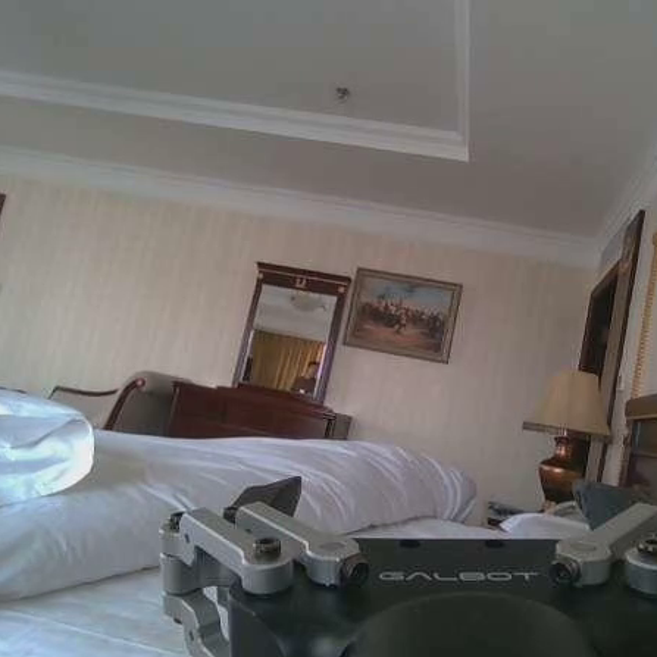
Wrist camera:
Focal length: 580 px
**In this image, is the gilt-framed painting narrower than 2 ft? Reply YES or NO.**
NO

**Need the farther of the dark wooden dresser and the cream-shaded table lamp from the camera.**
dark wooden dresser

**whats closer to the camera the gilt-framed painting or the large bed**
large bed

